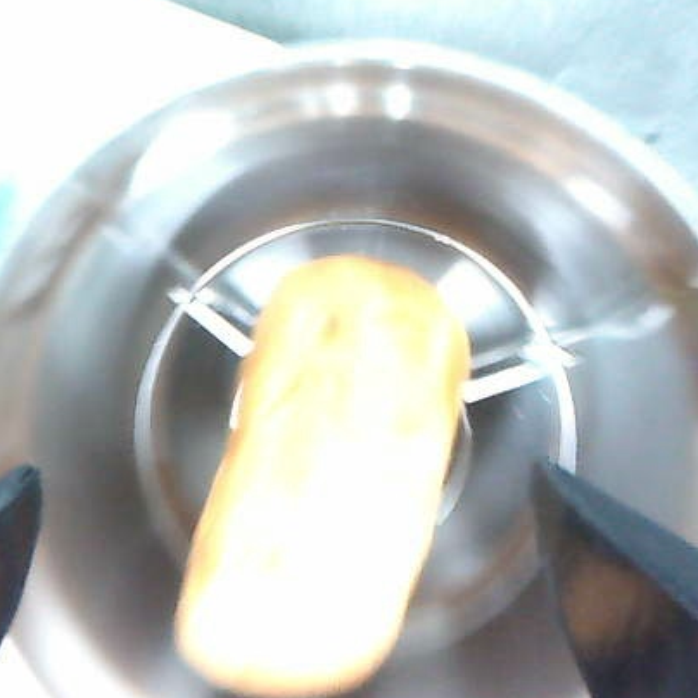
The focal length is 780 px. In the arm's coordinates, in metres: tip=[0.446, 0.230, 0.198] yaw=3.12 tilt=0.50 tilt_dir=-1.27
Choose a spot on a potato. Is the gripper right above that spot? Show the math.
Potato: pixel (325, 469)
Spot straight below the gripper: (313, 468)
Error right in the picture ≈ 0.002 m
Error up in the picture ≈ 0.000 m
Picture right, in the arm's axes = (cos(yaw), sin(yaw)) = (cos(3.12), sin(3.12)) = (-1.000, 0.022)
Picture up, in the arm's axes = (-sin(yaw), cos(yaw)) = (-0.022, -1.000)
Move = error right × picture right + error up × picture up = 0.002 × (-1.000, 0.022) + 0.000 × (-0.022, -1.000) = (-0.002, 0.000) m
Goal = tip + move = (0.446, 0.230) + (-0.002, 0.000) = (0.444, 0.230) m
Distance to move = √((-0.002)² + 0.000²) = 0.002 m
Lined up (within 0.02 m)? 0.002 < 0.02, so yes
